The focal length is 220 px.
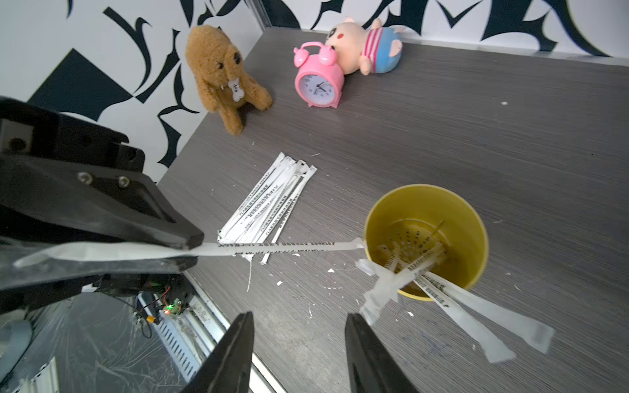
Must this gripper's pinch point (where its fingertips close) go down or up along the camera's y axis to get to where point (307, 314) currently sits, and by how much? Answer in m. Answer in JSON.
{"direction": "down", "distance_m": 0.144}

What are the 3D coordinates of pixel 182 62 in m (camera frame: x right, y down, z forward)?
(-0.354, -0.376, 0.653)

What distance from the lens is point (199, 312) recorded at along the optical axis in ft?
1.552

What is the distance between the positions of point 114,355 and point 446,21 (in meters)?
1.014

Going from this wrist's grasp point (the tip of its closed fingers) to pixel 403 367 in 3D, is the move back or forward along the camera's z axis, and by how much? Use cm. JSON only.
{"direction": "forward", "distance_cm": 22.6}

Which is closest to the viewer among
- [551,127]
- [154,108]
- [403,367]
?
[403,367]

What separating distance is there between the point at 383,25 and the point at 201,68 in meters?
0.449

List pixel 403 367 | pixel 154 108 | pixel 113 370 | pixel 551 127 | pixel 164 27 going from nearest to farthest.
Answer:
pixel 403 367
pixel 551 127
pixel 113 370
pixel 164 27
pixel 154 108

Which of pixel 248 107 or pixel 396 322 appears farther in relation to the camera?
pixel 248 107

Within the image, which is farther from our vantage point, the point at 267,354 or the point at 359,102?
the point at 359,102

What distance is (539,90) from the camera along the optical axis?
0.383 meters

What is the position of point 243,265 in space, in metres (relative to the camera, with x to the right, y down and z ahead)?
(-0.128, 0.136, 0.476)

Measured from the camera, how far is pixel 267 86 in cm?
64.9

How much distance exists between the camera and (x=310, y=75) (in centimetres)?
46.9

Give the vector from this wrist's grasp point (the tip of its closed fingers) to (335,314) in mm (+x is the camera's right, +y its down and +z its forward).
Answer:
(56, 135, 282)

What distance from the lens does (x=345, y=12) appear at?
584 mm

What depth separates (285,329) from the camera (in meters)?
0.399

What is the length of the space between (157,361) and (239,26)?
0.902m

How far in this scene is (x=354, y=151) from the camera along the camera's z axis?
472 mm

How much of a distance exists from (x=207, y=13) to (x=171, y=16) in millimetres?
106

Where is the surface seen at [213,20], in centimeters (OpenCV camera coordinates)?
(-27.1, -50.3, 66.8)

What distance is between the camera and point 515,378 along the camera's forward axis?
278 millimetres

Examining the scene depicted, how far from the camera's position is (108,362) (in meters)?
0.512

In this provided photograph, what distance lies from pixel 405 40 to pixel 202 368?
2.210 feet

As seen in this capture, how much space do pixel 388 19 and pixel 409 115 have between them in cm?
25.3

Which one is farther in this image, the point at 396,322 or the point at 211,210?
the point at 211,210

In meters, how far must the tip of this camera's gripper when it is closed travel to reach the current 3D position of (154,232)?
0.083
